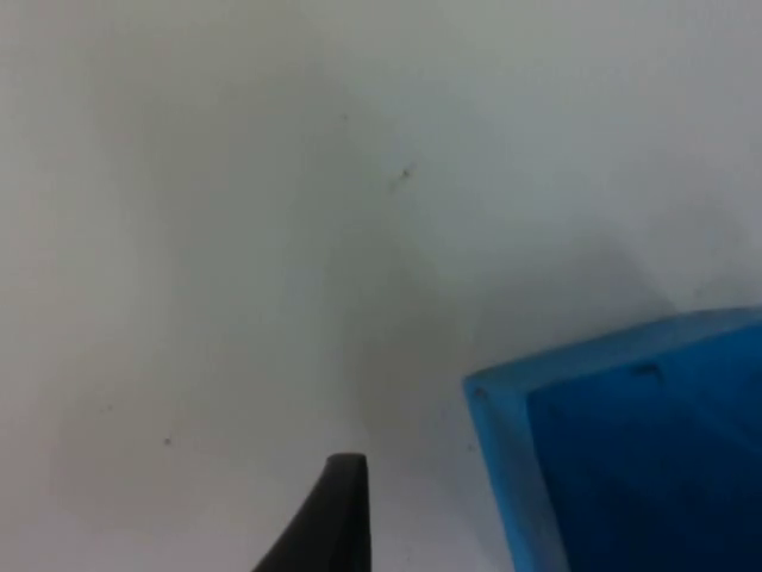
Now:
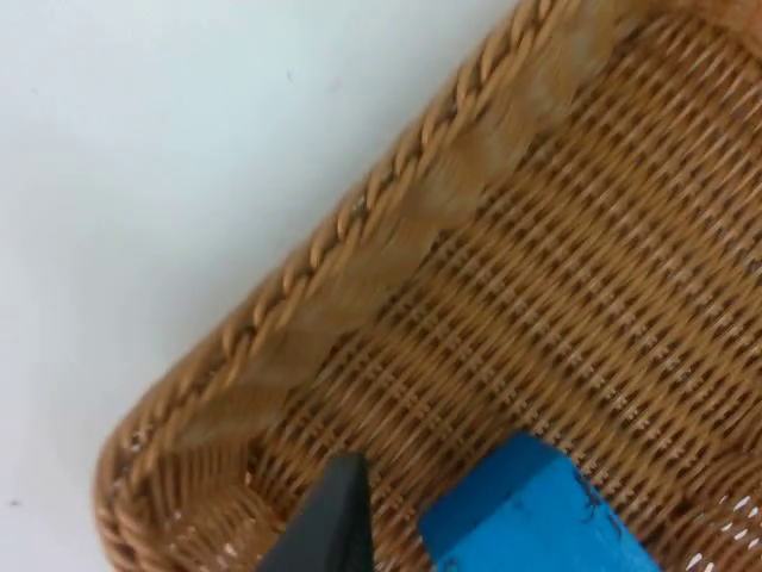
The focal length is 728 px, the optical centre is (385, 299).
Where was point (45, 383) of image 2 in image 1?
out of view
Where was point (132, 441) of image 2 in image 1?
out of view
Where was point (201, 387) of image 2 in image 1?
out of view
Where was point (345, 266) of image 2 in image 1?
out of view
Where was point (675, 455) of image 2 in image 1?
out of view
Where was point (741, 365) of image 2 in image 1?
out of view
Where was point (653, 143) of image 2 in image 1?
out of view
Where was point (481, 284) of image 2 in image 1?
out of view
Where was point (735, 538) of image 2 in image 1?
out of view
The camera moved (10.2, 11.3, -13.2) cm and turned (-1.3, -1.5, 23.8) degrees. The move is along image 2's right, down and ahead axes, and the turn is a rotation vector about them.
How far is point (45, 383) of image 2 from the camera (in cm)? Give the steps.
Same point in image 1: out of view, so can't triangulate
Depth by eye: about 27.2 cm
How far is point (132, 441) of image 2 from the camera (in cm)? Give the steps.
Same point in image 1: out of view, so can't triangulate
Depth by eye: about 20.7 cm
